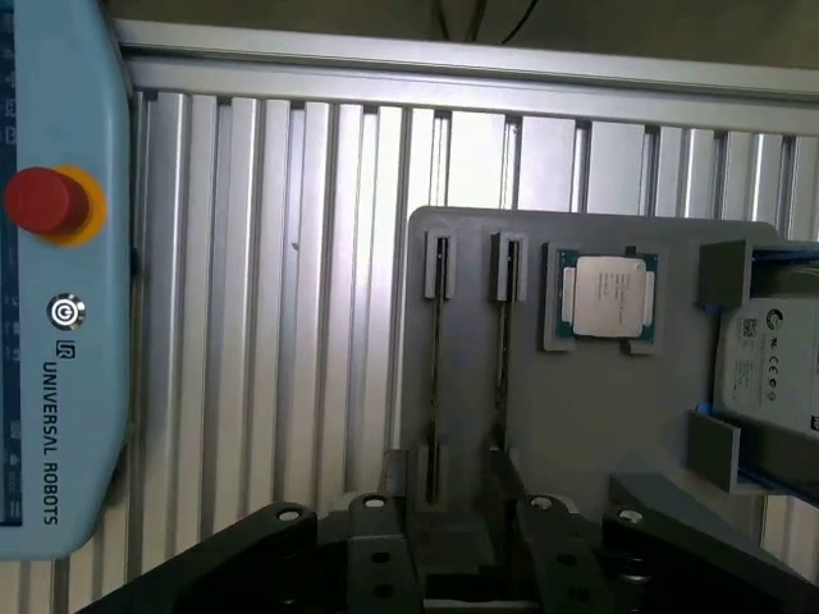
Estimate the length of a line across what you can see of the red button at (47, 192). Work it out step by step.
Real size ≈ 2.8 cm
Edge pixels: (47, 169), (47, 234)
Size in the image = 234 − 169 = 65 px
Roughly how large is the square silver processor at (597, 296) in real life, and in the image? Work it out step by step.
Real size ≈ 4.5 cm
Edge pixels: (564, 295), (647, 298)
Size in the image = √((647 − 564)² + (298 − 295)²) = 83 px
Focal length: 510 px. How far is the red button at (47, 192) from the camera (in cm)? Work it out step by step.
Depth = focal length × real size ÷ size in the image = 510 × 2.8 ÷ 65 = 22.0 cm
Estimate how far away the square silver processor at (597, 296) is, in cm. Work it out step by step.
Depth = focal length × real size ÷ size in the image = 510 × 4.5 ÷ 83 = 27.7 cm
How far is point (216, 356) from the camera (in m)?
0.279
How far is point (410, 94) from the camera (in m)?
0.276
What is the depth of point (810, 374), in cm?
21.4
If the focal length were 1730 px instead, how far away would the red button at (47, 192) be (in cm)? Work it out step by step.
Depth = focal length × real size ÷ size in the image = 1730 × 2.8 ÷ 65 = 74.5 cm
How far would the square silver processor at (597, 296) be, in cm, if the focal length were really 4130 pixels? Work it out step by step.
Depth = focal length × real size ÷ size in the image = 4130 × 4.5 ÷ 83 = 223.9 cm
